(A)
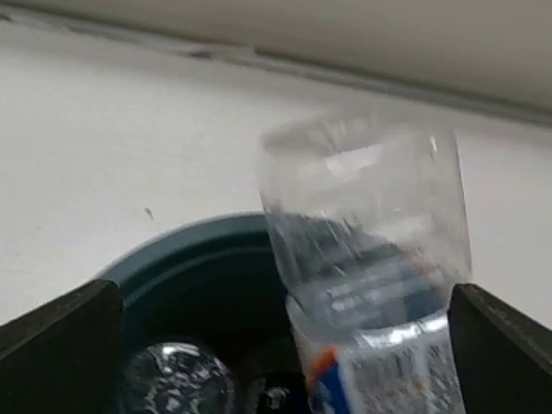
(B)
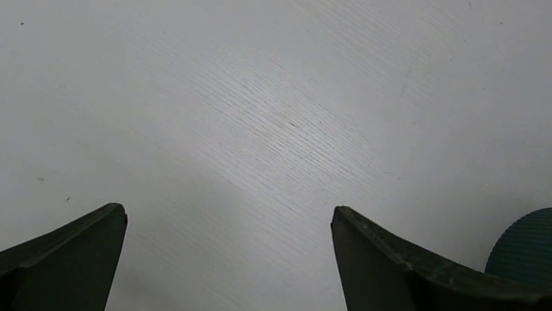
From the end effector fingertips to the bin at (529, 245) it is 11.6 in.
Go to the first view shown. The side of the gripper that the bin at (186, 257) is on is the left.
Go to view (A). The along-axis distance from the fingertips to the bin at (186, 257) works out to 2.8 in.
